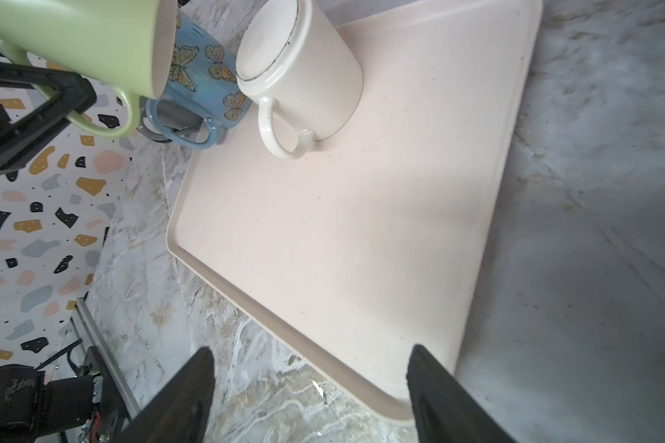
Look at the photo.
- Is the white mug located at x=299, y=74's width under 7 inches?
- Yep.
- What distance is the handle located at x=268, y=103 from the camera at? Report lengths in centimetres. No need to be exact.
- Around 20 centimetres.
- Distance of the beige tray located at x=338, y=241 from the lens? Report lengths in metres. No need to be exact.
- Around 0.21 metres.
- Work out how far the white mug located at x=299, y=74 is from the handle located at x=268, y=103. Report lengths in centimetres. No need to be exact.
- Around 3 centimetres.
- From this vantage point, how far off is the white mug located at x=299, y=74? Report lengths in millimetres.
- Around 191 millimetres.
